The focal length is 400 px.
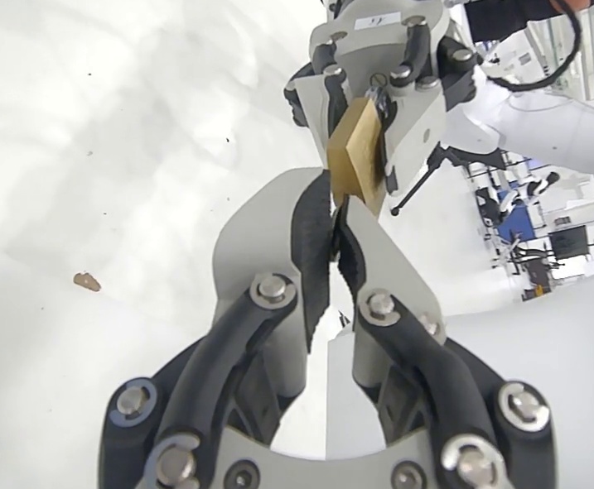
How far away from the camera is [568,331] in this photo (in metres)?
0.359

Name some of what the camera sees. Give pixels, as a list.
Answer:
- key (335,213)

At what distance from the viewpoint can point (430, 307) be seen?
88 millimetres

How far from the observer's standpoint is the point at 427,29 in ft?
0.526

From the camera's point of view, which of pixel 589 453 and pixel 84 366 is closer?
pixel 84 366

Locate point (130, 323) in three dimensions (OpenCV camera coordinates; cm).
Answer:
(-9.0, 4.3, 22.9)

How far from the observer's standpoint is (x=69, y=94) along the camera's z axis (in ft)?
0.744

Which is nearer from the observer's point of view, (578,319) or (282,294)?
(282,294)

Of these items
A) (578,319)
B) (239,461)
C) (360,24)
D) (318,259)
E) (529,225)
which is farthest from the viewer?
(529,225)

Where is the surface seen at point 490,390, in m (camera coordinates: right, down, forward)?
(0.037, 0.029, 0.076)

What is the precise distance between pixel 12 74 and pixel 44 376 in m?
0.149

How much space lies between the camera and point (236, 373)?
0.078 meters

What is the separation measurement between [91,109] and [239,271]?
199 millimetres

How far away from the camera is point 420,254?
287.0 cm

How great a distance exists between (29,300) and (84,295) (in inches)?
1.02

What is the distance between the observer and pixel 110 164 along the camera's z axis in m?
0.240

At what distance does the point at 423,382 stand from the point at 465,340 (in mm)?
396

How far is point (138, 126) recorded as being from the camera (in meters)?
0.263
